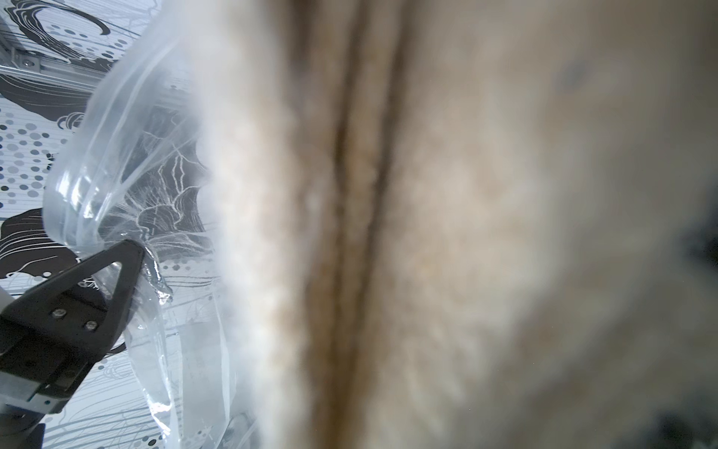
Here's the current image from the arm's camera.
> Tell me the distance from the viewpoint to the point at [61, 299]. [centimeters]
19.0
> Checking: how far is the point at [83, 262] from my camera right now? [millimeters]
194
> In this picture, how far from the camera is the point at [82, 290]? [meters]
0.203
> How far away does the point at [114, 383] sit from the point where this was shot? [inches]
24.7
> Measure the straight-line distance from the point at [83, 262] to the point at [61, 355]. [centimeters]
6.4
